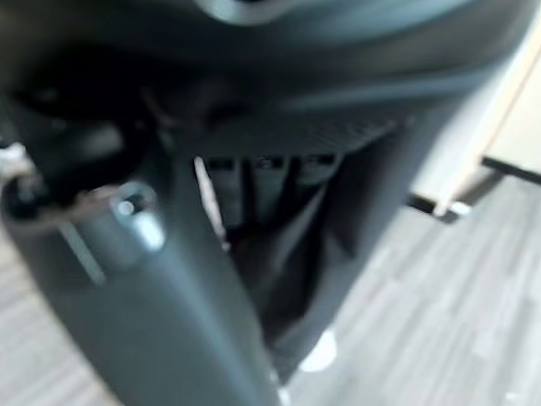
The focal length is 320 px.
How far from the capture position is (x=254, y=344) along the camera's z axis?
82mm

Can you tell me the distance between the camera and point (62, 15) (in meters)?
0.047

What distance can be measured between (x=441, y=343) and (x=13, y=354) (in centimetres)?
94.2

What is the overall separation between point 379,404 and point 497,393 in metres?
0.284

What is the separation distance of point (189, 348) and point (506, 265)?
4.159ft

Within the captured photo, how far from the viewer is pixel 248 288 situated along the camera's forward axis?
0.390 feet

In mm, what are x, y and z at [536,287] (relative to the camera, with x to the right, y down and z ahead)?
(822, 262, 978)

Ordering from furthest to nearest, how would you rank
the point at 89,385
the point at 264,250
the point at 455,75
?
the point at 89,385
the point at 264,250
the point at 455,75

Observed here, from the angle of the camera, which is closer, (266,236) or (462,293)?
(266,236)

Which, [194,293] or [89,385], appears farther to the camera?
[89,385]

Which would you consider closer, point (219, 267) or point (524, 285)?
point (219, 267)

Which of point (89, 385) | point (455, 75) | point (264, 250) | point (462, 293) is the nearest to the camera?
point (455, 75)

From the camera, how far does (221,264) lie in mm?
74

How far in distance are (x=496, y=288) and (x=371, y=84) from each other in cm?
115.0

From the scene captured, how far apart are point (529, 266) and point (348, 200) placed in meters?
1.269

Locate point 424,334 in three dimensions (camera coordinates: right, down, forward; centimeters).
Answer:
(38.6, 33.1, 78.8)

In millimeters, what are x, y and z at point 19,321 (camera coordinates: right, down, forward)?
(-538, 253, 670)

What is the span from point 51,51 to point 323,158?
66 millimetres

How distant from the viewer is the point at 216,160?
0.094 m

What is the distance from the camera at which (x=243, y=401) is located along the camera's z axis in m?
0.081

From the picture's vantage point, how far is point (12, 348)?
0.621 m

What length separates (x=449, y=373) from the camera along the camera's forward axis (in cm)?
71.2

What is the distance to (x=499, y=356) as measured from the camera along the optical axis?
2.493ft
